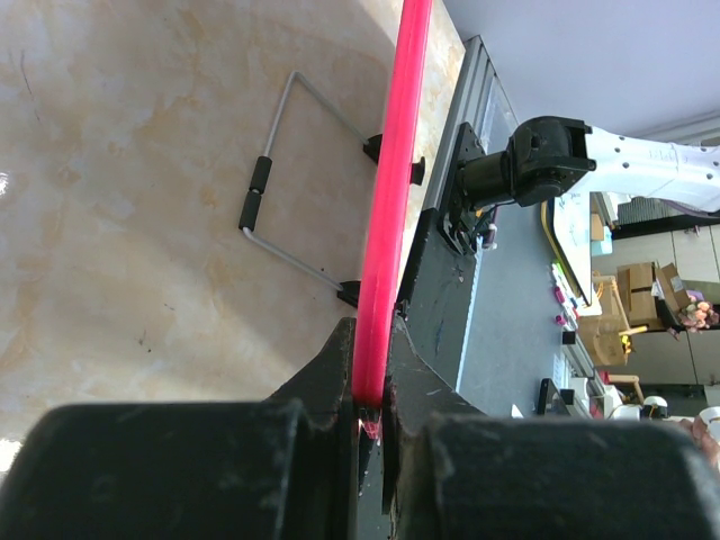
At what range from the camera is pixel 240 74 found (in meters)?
0.30

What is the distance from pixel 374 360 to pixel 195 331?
0.20m

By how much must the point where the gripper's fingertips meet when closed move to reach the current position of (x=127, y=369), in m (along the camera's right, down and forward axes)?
(-0.122, 0.031, 0.073)

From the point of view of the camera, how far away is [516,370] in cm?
65.9

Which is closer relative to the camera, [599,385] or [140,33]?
[140,33]

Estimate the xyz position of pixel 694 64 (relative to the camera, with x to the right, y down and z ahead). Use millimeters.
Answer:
(521, -326, 688)

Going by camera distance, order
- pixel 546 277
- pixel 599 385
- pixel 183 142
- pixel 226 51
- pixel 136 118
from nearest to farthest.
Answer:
pixel 136 118 → pixel 183 142 → pixel 226 51 → pixel 546 277 → pixel 599 385

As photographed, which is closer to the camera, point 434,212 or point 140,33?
point 140,33

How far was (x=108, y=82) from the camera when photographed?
0.759 feet

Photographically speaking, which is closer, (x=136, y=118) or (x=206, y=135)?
(x=136, y=118)

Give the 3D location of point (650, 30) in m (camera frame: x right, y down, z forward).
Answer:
(0.433, -0.365, 0.660)

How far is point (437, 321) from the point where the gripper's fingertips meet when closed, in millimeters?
342

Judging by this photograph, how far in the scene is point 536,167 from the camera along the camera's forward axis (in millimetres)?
466

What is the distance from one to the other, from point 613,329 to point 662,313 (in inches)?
41.80

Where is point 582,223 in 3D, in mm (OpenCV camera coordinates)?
(521, -114, 1051)

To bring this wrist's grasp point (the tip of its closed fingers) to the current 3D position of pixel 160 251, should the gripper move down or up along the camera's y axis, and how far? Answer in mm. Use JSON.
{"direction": "up", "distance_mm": 30}

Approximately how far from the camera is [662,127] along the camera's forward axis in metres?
0.80

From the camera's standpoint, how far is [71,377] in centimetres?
20.2

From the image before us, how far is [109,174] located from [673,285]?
177.82 inches

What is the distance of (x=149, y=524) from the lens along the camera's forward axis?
2.9cm

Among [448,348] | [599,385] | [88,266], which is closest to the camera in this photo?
[88,266]

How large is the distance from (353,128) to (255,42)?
0.12m

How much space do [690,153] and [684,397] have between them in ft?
13.04

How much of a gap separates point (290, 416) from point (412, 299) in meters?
0.41

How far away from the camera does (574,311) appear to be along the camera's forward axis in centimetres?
94.3

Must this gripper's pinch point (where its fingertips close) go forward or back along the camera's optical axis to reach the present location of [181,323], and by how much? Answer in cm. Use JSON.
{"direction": "forward", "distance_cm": 9.9}

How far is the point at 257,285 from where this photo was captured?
11.63 inches
